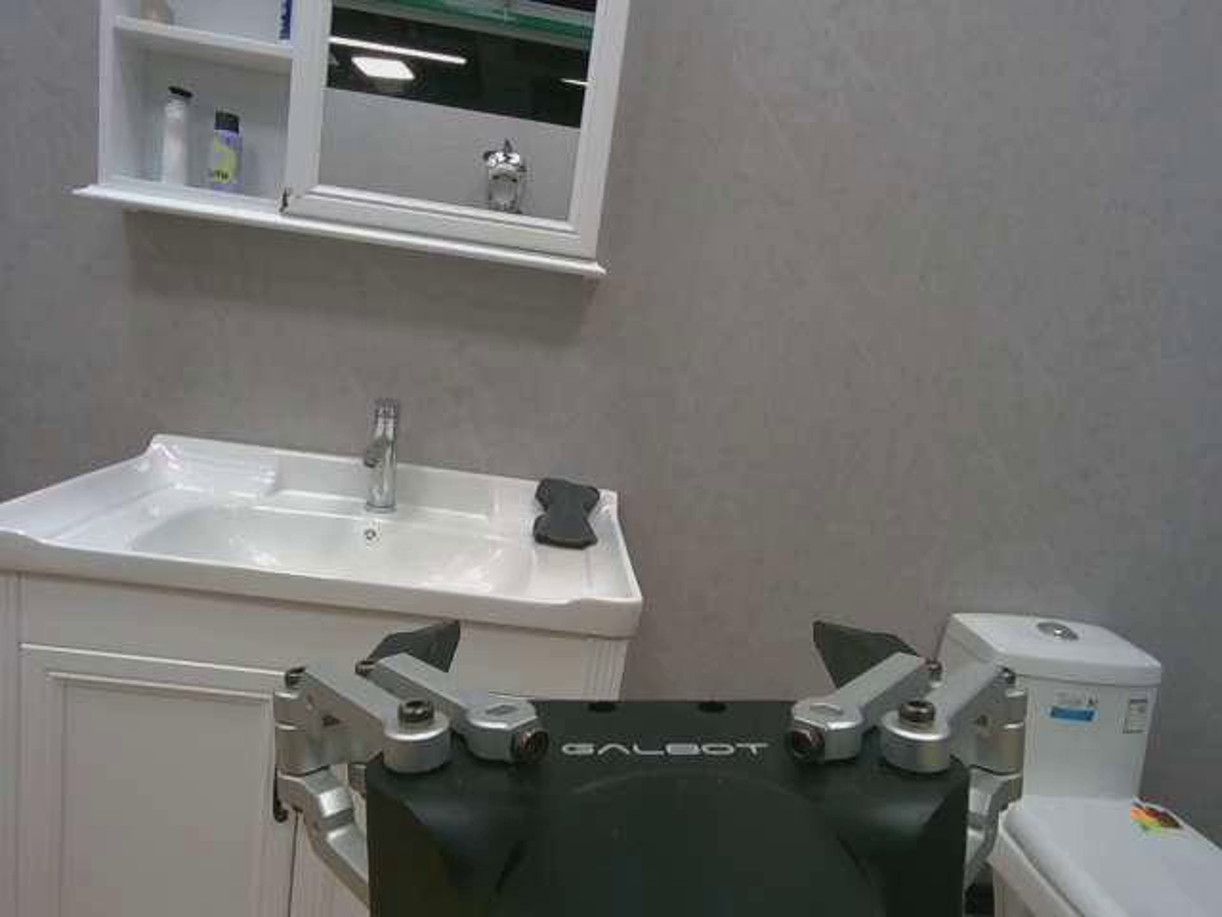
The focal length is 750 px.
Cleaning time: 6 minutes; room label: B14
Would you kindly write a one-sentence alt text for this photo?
A robot gripper faces a bathroom with a sink, a mirrored cabinet and a toilet.
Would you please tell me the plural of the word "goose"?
It is "geese".
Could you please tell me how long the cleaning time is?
6 minutes
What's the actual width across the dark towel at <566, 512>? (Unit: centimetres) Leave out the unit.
8.2
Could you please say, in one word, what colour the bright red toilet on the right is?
White
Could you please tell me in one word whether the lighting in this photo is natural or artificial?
Artificial
